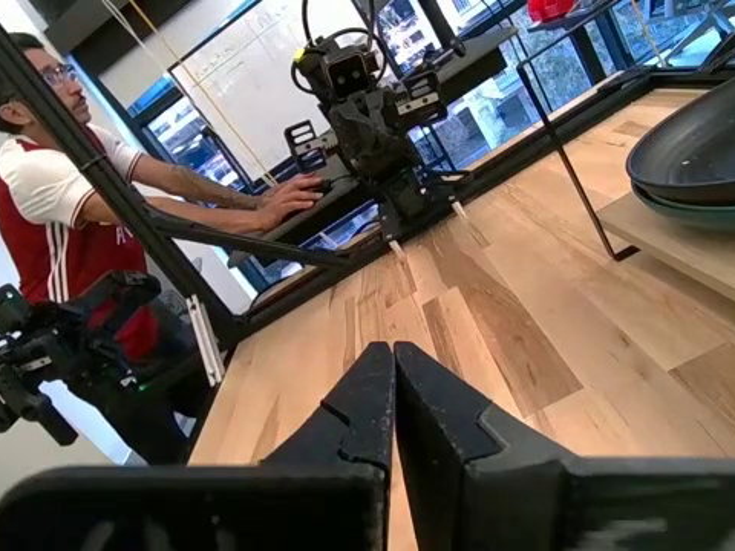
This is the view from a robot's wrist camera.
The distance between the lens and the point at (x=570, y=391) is 34 cm.
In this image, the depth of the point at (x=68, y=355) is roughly 74 cm.
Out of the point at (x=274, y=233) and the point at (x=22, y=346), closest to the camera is the point at (x=22, y=346).
